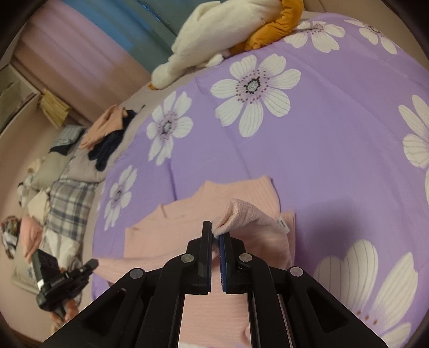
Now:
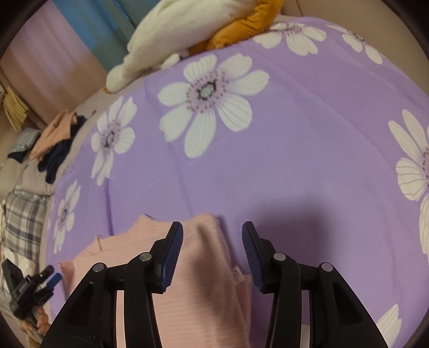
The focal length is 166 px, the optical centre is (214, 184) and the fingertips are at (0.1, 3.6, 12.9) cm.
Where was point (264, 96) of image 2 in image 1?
[298, 89]
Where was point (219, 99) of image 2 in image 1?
[264, 93]
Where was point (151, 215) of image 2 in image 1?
[214, 180]
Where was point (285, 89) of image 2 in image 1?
[314, 83]
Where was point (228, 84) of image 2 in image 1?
[269, 81]
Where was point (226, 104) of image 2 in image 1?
[269, 96]
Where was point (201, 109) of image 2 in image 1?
[250, 100]
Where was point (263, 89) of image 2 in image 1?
[297, 84]
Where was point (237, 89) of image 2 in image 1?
[277, 84]
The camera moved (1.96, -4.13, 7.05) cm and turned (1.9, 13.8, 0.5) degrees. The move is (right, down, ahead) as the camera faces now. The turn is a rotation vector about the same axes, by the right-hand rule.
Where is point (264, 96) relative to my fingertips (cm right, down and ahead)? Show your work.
In image 1: (298, 89)
Lens distortion: too large to triangulate
Estimated depth ≈ 22.8 cm
Right of the camera ≈ 8.0 cm
Down from the camera ≈ -13.9 cm
Offset = (right, down, depth) - fingertips = (8.0, -13.9, 22.8) - (0.1, 3.6, 12.9) = (7.9, -17.5, 9.9) cm
Between the fingers? no
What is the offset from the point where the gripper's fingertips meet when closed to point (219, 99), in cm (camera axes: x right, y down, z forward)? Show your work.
In image 1: (264, 93)
Lens distortion: too large to triangulate
Estimated depth ≈ 26.1 cm
Right of the camera ≈ 1.0 cm
Down from the camera ≈ -14.6 cm
Offset = (right, down, depth) - fingertips = (1.0, -14.6, 26.1) - (0.1, 3.6, 12.9) = (0.9, -18.2, 13.2) cm
Between the fingers? no
